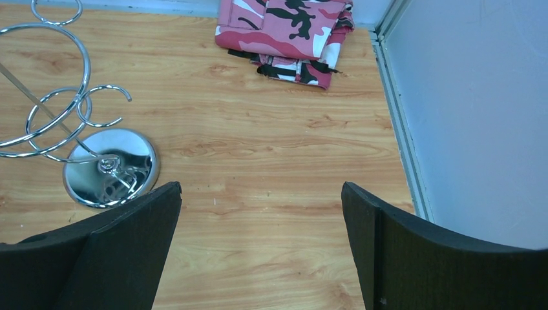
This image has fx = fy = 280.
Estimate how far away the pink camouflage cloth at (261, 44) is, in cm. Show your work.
Physical span ~ 26.2 cm
Edge pixels: (217, 44), (341, 44)
Span in the image = 341 - 217 = 124 px
Depth = focal length * physical span / span in the image = 280 * 26.2 / 124 = 59.2 cm
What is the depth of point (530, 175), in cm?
37.6
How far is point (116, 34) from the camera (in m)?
0.58
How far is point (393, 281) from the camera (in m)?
0.09
